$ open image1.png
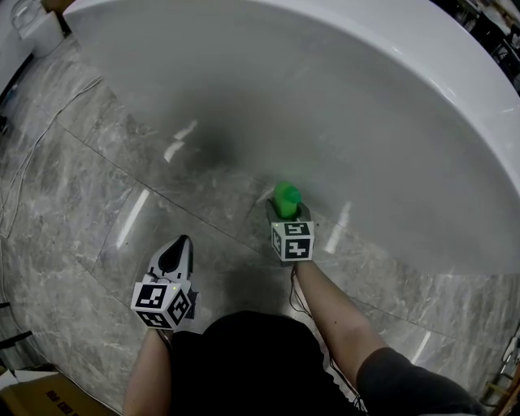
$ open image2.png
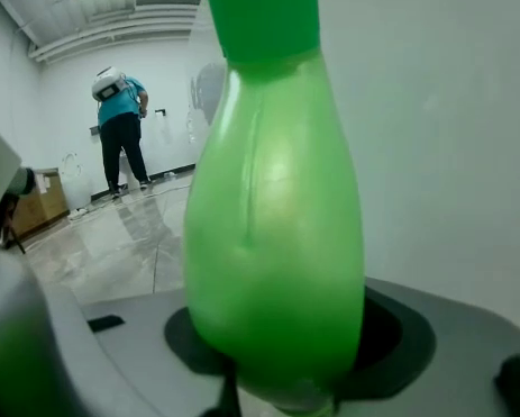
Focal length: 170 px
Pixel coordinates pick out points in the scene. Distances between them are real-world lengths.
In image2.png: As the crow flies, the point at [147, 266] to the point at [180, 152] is 2.94 metres.
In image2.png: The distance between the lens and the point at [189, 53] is 2.37 metres.
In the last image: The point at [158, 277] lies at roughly 0.30 metres from the camera.
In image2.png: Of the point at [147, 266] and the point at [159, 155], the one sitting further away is the point at [159, 155].
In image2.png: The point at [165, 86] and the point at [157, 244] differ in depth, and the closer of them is the point at [157, 244].
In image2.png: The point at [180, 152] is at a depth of 2.83 metres.
